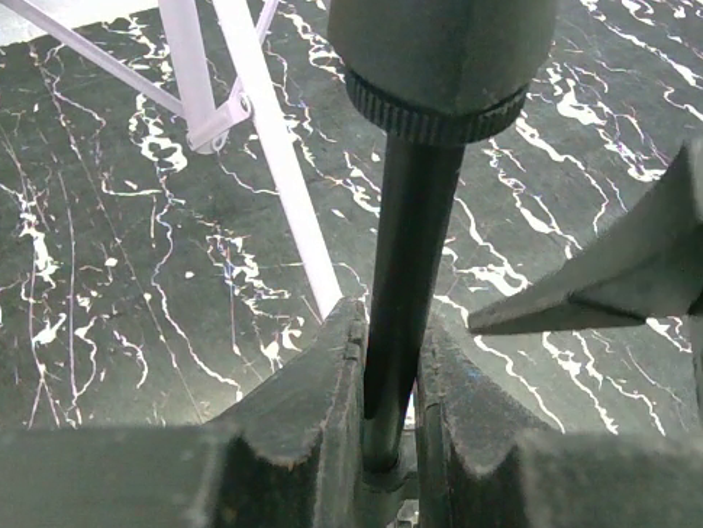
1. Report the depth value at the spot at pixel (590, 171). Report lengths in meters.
~0.446m
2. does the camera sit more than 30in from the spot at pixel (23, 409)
no
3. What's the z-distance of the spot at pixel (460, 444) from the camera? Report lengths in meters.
~0.070m
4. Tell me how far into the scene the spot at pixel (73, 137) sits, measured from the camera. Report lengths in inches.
~18.0in
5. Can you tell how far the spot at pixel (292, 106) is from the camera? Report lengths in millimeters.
~482mm
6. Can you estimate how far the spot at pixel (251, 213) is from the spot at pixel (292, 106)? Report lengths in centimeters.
~11.1cm
